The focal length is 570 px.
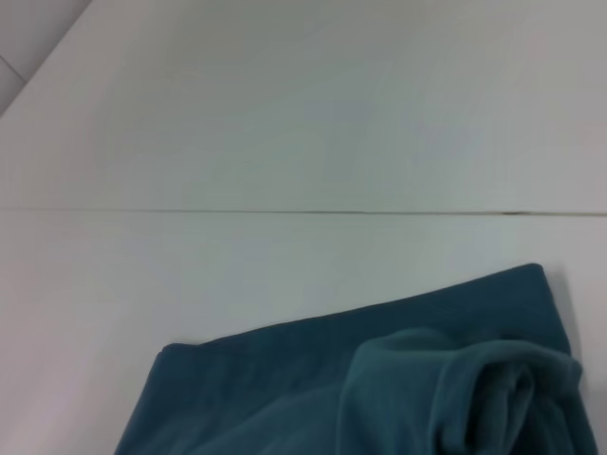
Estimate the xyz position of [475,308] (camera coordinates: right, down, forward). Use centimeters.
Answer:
(9.1, 4.3, 31.8)

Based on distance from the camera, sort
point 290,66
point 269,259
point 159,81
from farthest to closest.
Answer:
point 159,81
point 290,66
point 269,259

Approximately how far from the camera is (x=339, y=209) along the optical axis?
41.9 cm

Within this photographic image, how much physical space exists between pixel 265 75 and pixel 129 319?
11.01 inches

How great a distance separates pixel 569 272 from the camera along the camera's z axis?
0.316m

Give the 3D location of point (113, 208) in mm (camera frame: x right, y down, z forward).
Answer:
(-185, -21, 544)

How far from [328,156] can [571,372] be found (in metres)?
0.250

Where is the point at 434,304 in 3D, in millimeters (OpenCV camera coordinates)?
(72, 43, 332)

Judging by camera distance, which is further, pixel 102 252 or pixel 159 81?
pixel 159 81

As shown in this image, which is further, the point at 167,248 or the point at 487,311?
the point at 167,248

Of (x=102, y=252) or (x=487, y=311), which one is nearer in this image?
(x=487, y=311)

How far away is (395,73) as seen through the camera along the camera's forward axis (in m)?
0.490

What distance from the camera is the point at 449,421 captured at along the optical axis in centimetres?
24.1

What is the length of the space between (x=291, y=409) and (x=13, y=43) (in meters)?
0.754

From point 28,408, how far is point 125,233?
15.9cm

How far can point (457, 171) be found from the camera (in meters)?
0.394

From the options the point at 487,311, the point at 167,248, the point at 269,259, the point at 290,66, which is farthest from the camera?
the point at 290,66

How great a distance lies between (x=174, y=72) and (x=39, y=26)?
1.118 feet

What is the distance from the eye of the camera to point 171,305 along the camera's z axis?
42.9 cm

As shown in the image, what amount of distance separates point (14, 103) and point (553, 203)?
74.8 centimetres

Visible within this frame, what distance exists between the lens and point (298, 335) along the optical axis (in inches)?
14.26

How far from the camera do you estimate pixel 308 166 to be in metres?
0.463

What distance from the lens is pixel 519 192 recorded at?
1.187 feet
